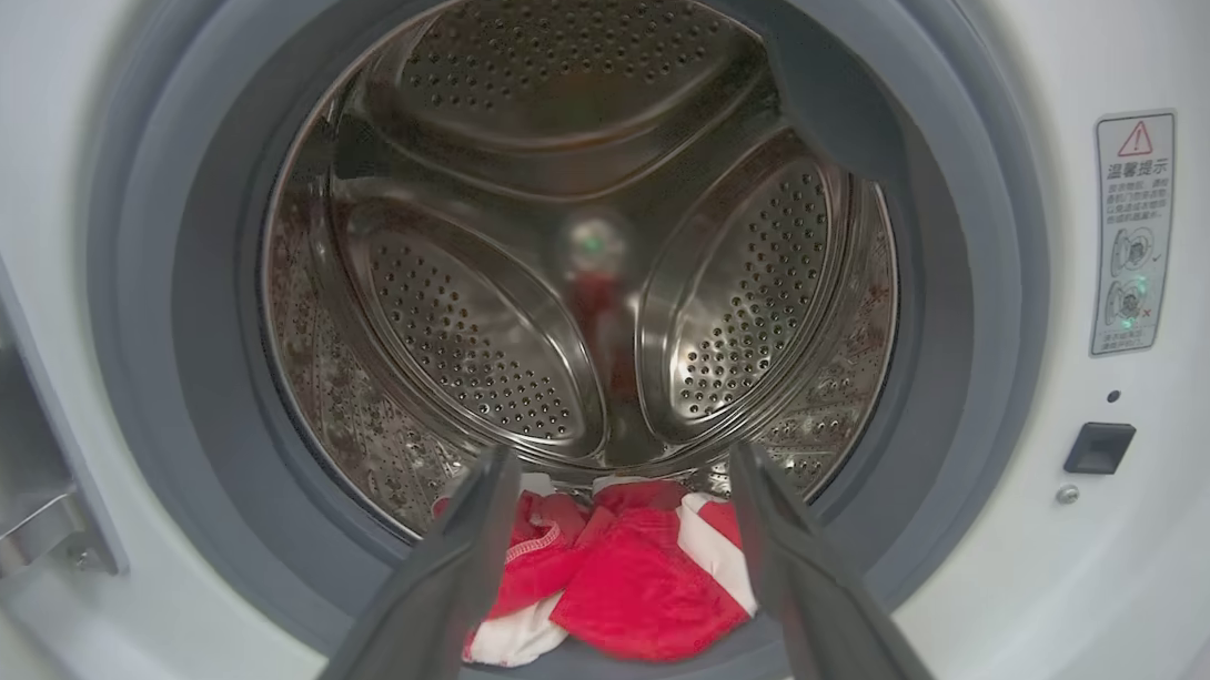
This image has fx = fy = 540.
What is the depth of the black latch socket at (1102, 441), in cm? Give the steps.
Physical span ≈ 2.2 cm
Endpoints: (1087, 474), (1111, 423)
Span in the image = √((1111 - 1087)² + (474 - 423)²) = 56 px
Depth = focal length × physical span / span in the image = 540 × 2.2 / 56 = 21.2 cm
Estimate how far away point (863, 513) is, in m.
0.237
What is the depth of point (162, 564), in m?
0.207
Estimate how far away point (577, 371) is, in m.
0.557
